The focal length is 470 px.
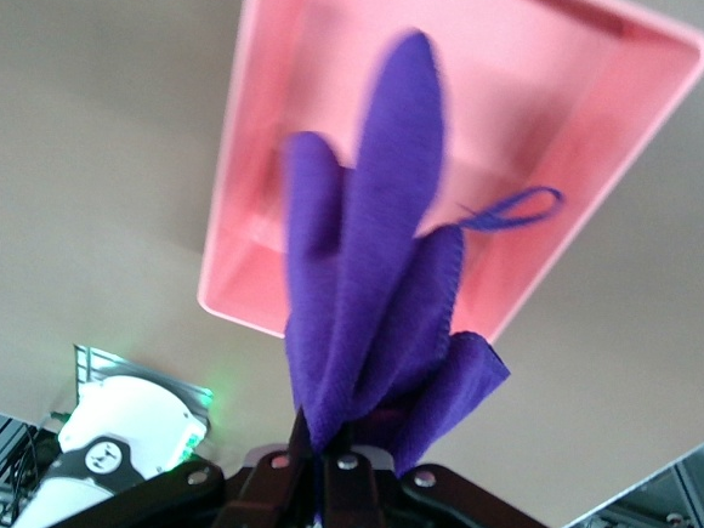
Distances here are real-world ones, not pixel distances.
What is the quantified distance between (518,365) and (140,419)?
48.8cm

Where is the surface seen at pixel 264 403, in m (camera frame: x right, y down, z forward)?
(-0.123, 0.195, 0.662)

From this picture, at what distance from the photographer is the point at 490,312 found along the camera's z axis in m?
0.40

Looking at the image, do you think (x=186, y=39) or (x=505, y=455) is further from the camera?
(x=505, y=455)

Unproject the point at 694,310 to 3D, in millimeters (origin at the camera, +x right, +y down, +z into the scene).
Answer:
(336, 45, 451)

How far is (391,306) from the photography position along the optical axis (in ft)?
0.54

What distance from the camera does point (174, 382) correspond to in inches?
26.19

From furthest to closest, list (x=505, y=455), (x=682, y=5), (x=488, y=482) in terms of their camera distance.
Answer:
1. (x=488, y=482)
2. (x=505, y=455)
3. (x=682, y=5)

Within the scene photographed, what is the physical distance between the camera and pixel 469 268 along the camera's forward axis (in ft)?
1.53

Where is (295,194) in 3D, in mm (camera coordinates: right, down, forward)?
(-24, -30, 201)

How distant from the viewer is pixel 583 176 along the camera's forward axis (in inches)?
12.59

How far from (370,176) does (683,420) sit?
23.14 inches

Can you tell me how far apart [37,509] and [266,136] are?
499 millimetres

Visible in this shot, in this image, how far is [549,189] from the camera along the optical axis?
1.152ft

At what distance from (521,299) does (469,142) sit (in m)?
0.14

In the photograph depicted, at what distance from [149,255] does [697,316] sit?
573mm

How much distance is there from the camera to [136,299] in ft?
1.88

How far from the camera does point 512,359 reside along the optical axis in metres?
0.53

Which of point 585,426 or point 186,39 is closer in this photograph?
point 186,39

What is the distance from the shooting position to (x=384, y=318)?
16.2cm

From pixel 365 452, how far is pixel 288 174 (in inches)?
5.01

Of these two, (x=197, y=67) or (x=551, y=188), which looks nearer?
(x=551, y=188)

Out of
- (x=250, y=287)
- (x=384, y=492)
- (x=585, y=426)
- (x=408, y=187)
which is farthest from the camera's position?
(x=585, y=426)
